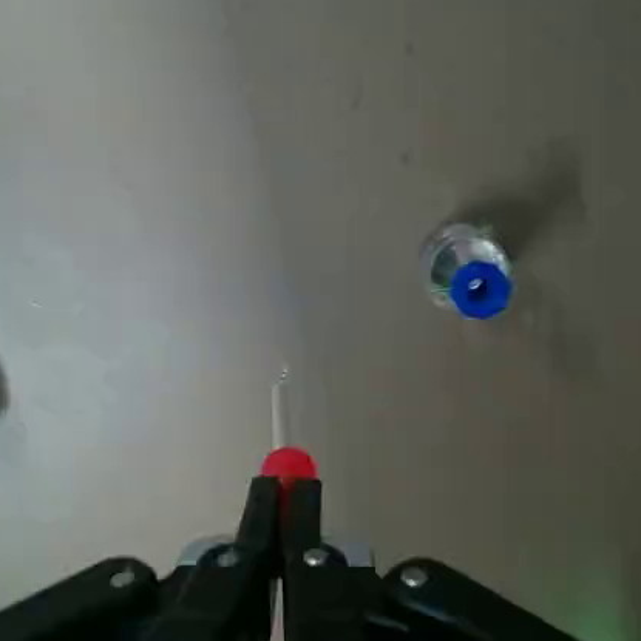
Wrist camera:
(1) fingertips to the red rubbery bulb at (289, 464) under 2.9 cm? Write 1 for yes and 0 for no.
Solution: 1
